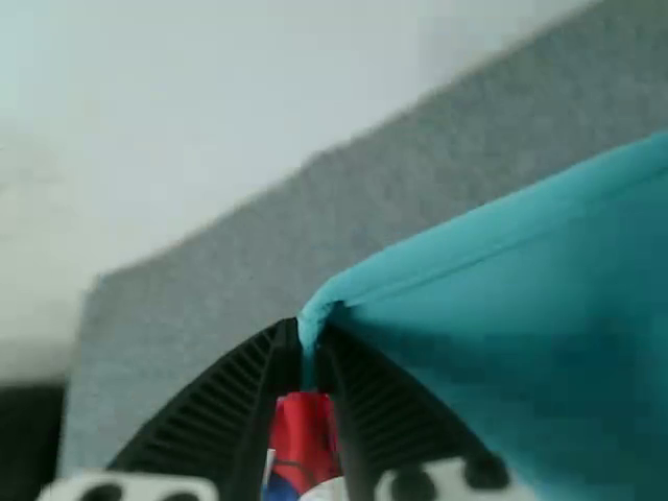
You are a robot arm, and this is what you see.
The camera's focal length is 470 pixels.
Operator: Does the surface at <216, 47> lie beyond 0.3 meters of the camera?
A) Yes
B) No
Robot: A
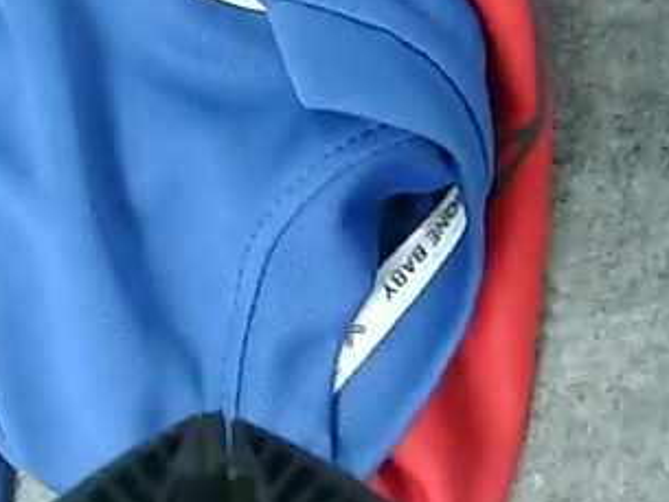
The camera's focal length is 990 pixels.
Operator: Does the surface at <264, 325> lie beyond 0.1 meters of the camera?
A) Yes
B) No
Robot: A
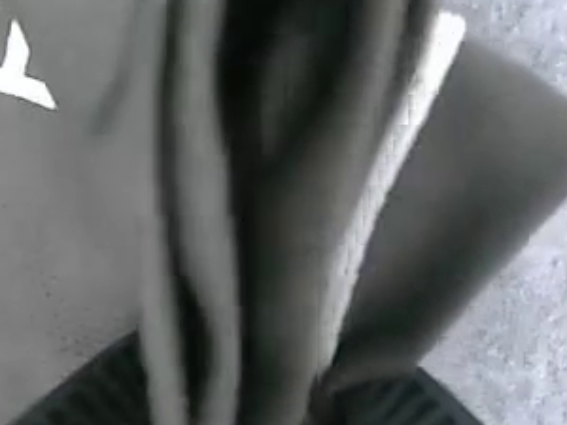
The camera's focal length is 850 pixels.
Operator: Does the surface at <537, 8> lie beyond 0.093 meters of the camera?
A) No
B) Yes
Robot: B
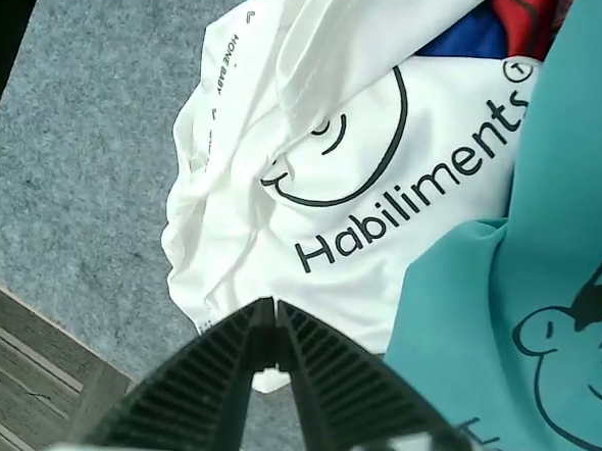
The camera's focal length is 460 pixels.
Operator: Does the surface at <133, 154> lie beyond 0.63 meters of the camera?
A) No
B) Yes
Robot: A
